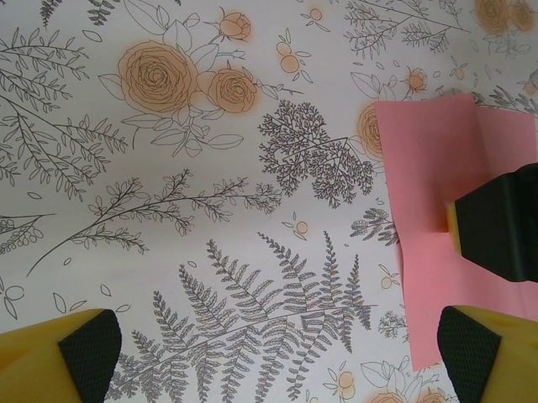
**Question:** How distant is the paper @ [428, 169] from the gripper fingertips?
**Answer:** 7.6 inches

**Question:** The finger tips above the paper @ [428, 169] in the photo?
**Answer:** no

